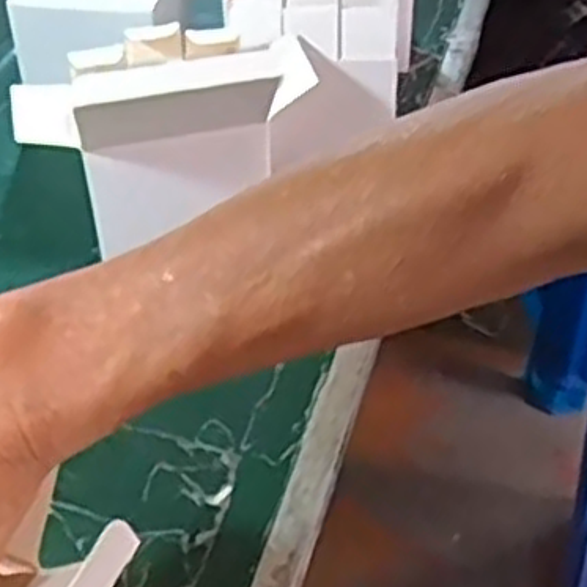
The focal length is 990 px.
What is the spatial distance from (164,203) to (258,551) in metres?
0.222

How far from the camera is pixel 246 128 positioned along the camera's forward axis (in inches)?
23.99

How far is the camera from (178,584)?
0.519 meters

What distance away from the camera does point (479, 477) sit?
1.459 meters

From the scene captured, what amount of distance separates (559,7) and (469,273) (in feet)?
3.205

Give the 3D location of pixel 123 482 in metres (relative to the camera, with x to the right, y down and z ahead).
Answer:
(-0.094, 0.103, 0.562)

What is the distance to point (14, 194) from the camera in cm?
73.0

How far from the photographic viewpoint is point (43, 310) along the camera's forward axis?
0.334m

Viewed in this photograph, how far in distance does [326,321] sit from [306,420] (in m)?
0.265

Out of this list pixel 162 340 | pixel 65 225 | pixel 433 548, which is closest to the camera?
pixel 162 340

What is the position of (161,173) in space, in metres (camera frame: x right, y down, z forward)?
(-0.083, -0.075, 0.616)

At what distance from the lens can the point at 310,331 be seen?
328mm

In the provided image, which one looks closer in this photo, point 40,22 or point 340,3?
point 340,3

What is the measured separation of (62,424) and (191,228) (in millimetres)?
76

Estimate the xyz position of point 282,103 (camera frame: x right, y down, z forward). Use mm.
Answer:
(-7, -121, 618)

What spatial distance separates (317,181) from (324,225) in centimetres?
1.7

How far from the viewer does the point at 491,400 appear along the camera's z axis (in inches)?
59.60

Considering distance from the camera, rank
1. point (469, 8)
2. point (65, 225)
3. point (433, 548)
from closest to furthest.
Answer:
point (65, 225) < point (469, 8) < point (433, 548)

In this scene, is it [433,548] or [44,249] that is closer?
[44,249]

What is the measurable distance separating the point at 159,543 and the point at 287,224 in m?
0.272

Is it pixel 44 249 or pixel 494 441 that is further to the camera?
pixel 494 441

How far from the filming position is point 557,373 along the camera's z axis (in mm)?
1524

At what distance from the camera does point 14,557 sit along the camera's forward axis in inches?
15.67
